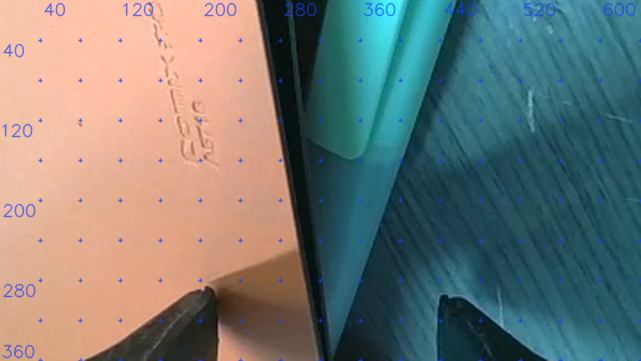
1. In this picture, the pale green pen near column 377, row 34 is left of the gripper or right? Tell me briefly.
Right, judging by the image.
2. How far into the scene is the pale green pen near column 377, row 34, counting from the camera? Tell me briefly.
About 12 centimeters from the camera.
